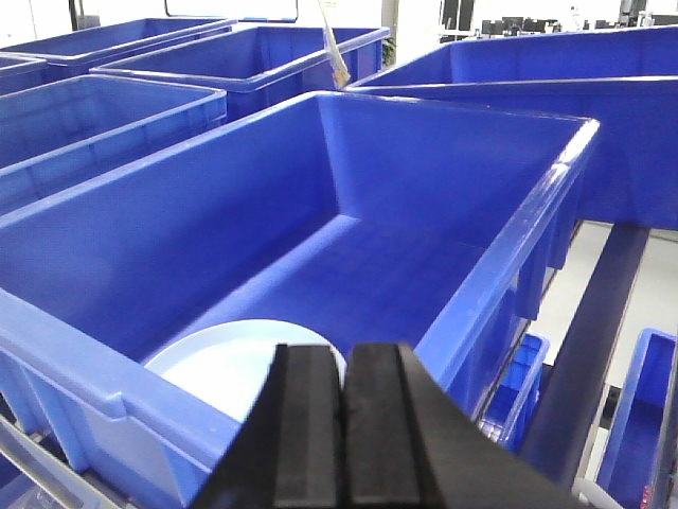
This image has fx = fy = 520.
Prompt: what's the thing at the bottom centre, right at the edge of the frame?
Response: It's the dark jaws of the gripper.

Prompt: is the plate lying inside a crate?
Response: Yes, it's lying in the big crate in front.

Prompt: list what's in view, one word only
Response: crates, plate, gripper

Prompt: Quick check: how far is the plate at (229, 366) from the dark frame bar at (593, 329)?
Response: About 32.5 centimetres

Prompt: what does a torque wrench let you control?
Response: how tightly a bolt is turned

